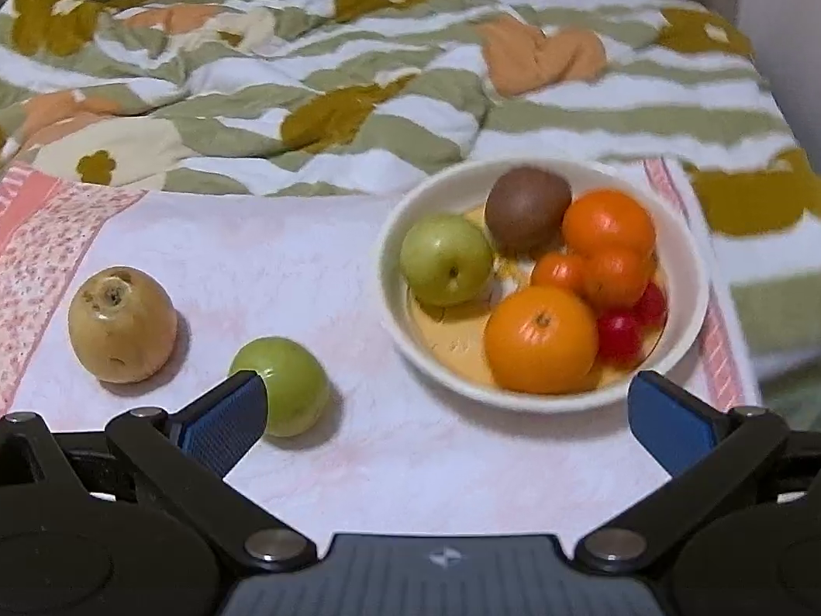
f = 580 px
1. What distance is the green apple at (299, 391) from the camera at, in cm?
roughly 27.3 cm
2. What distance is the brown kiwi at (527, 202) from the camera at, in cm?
roughly 35.9 cm
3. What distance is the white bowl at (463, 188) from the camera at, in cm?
roughly 39.5 cm
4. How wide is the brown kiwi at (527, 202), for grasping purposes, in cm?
roughly 4.9 cm
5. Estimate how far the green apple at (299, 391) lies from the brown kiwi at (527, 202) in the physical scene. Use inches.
roughly 7.1 in
